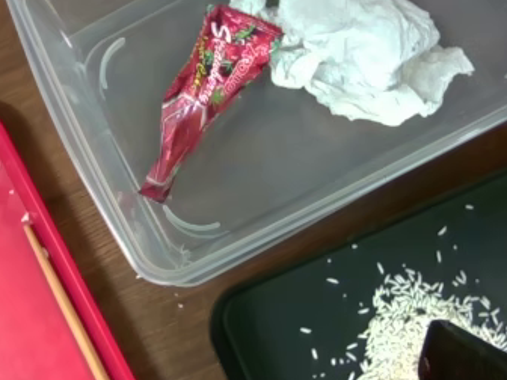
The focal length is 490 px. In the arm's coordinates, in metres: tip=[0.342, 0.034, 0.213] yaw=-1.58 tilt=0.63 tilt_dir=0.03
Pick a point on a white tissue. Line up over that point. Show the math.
White tissue: at (362, 56)
Spot straight below the gripper: (196, 287)
Offset right in the picture ≈ 0.093 m
Offset up in the picture ≈ 0.130 m
Picture right, in the arm's axes = (cos(yaw), sin(yaw)) = (cos(-1.58), sin(-1.58)) = (-0.009, -1.000)
Picture up, in the arm's axes = (-sin(yaw), cos(yaw)) = (1.000, -0.009)
Move = offset right · picture right + offset up · picture up = 0.093 · (-0.009, -1.000) + 0.130 · (1.000, -0.009) = (0.129, -0.094) m
Goal = tip + move = (0.342, 0.034) + (0.129, -0.094) = (0.471, -0.060) m
Length of the move = √(0.129² + (-0.094)²) = 0.160 m
Lined up before the move (within 0.02 m)? 0.160 ≥ 0.02, so no
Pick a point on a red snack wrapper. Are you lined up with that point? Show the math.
Red snack wrapper: at (239, 38)
Spot straight below the gripper: (196, 287)
Offset right in the picture ≈ 0.027 m
Offset up in the picture ≈ 0.158 m
Picture right, in the arm's axes = (cos(yaw), sin(yaw)) = (cos(-1.58), sin(-1.58)) = (-0.009, -1.000)
Picture up, in the arm's axes = (-sin(yaw), cos(yaw)) = (1.000, -0.009)
Move = offset right · picture right + offset up · picture up = 0.027 · (-0.009, -1.000) + 0.158 · (1.000, -0.009) = (0.158, -0.028) m
Goal = tip + move = (0.342, 0.034) + (0.158, -0.028) = (0.500, 0.006) m
Length of the move = √(0.158² + (-0.028)²) = 0.160 m
Lined up (within 0.02 m)? 0.160 ≥ 0.02, so no
